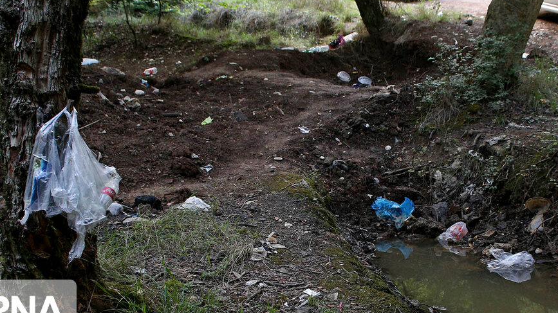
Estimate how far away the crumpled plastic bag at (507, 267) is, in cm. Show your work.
Opposite edges: (486, 264), (534, 264)
Physical size ≈ 38.9 cm
Size in the image = 534 − 486 = 48 px
Focal length ≈ 510 px
Depth = focal length × physical size / size in the image = 510 × 38.9 / 48 = 413.3 cm
